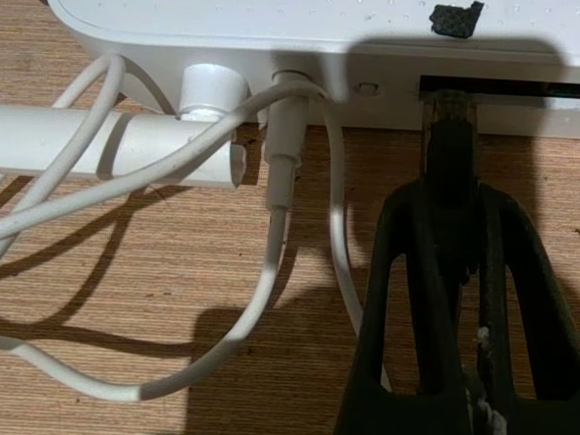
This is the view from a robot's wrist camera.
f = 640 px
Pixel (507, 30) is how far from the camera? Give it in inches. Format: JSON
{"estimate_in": 4.9}

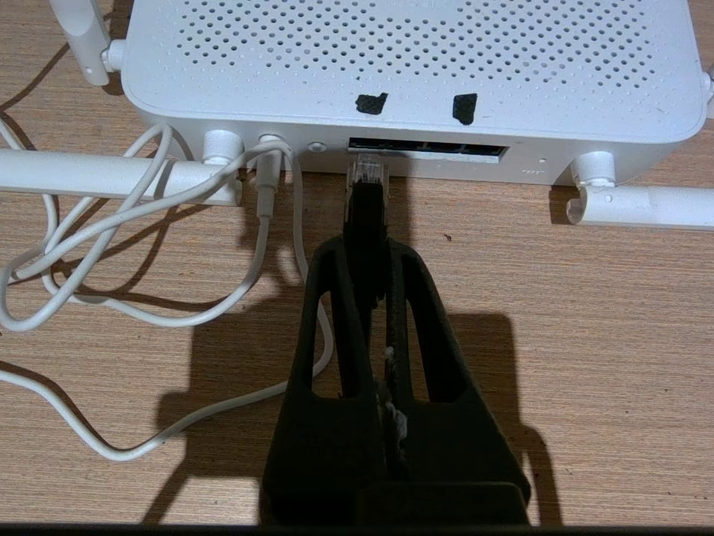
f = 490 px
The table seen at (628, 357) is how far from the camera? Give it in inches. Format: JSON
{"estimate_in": 7.2}

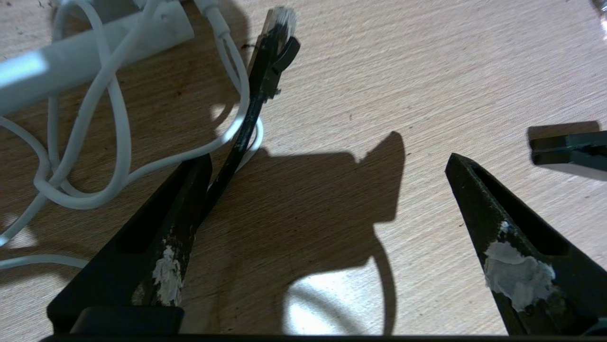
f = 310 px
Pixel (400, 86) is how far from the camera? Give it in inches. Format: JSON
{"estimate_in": 6.6}

